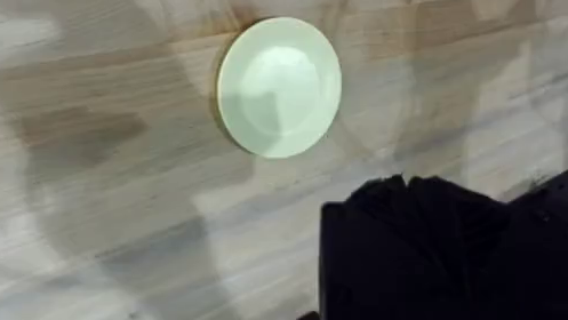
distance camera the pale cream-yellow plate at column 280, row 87 34.5 centimetres
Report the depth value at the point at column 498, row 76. 48.9 centimetres
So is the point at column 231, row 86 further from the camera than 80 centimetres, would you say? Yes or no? No
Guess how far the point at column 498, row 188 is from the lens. 55.3 centimetres
